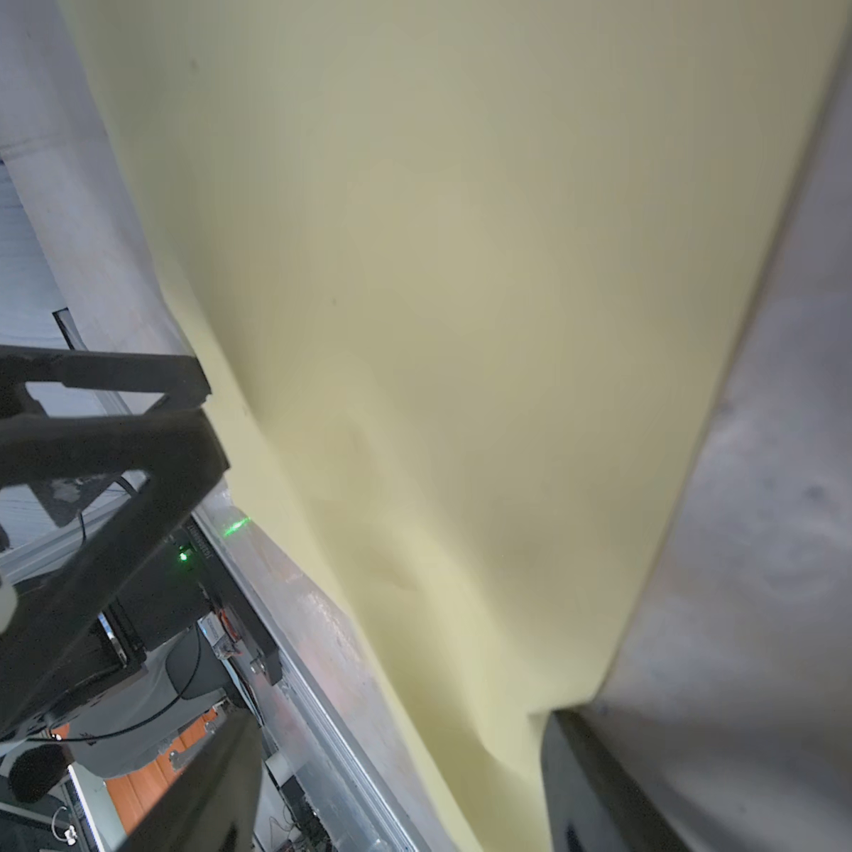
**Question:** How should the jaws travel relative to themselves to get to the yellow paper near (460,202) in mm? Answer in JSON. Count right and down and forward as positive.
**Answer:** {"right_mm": 5, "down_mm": -87, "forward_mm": -6}

